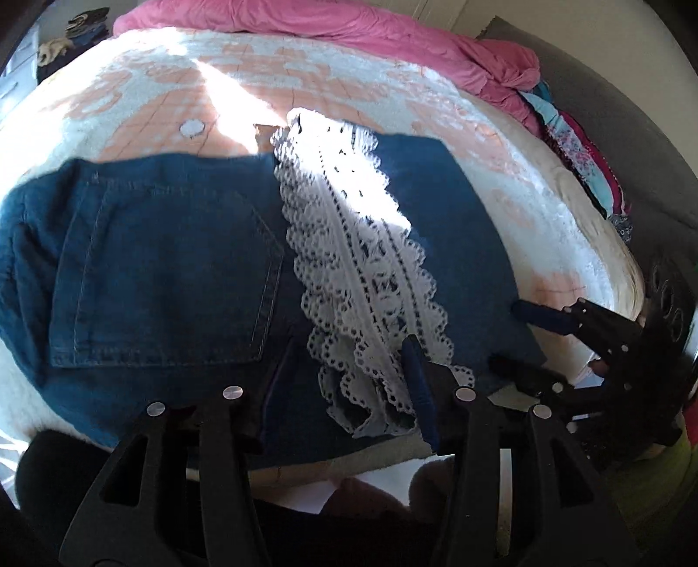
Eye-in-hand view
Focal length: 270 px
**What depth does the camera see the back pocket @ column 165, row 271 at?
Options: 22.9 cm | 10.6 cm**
10.6 cm

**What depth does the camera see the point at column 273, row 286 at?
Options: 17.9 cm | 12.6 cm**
12.6 cm

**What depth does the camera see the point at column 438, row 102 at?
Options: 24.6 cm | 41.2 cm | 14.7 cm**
41.2 cm

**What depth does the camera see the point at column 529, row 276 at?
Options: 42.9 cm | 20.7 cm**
20.7 cm

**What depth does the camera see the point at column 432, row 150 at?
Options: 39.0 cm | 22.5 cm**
22.5 cm

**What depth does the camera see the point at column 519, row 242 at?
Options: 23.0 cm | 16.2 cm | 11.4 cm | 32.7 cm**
23.0 cm

